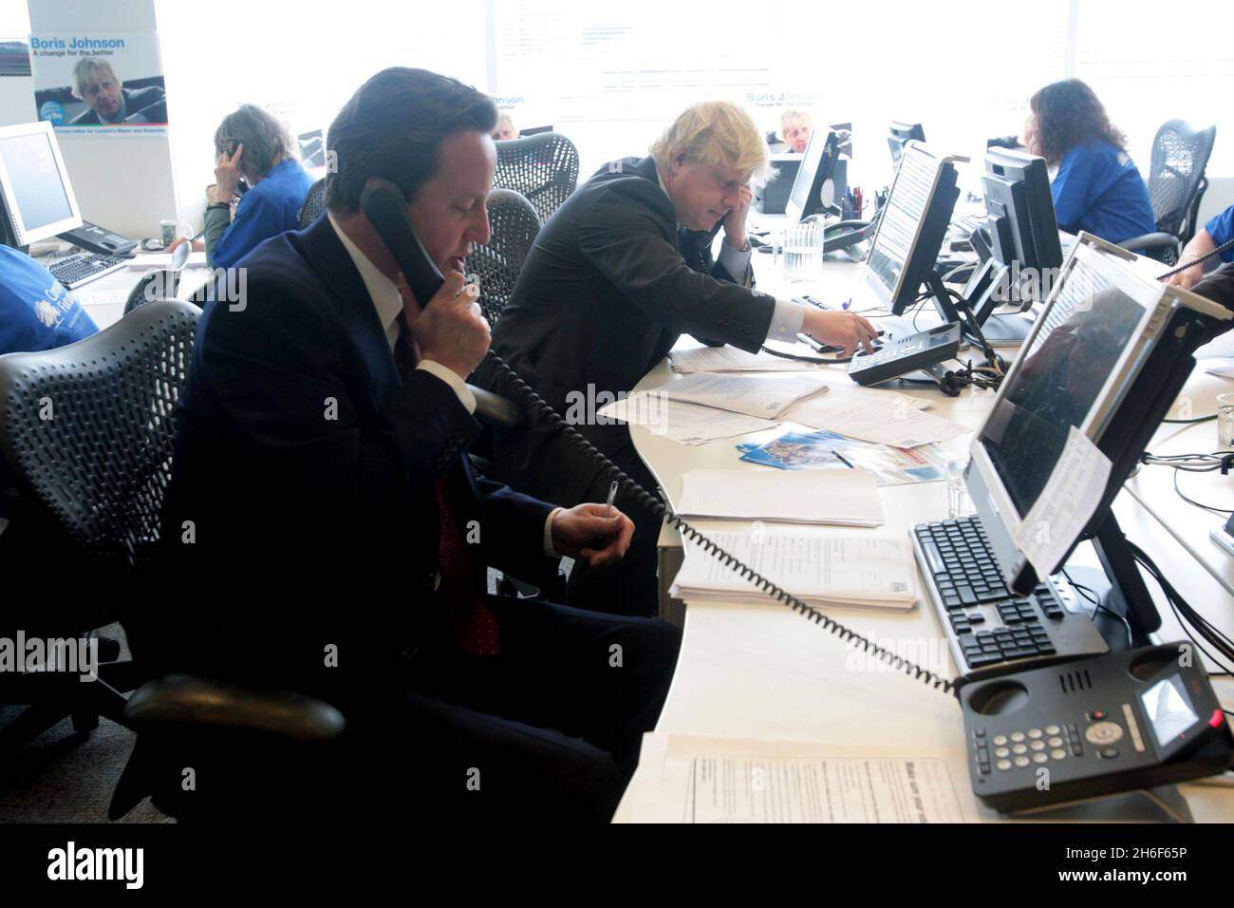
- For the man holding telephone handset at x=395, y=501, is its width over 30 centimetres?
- yep
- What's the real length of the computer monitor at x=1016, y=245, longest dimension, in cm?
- 34.7 centimetres
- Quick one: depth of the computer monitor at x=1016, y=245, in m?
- 2.902 metres
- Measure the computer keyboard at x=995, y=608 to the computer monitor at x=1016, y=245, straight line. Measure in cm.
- 126.4 centimetres
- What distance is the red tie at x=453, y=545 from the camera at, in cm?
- 211.8 centimetres
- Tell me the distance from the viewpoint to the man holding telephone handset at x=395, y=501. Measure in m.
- 1.905 metres
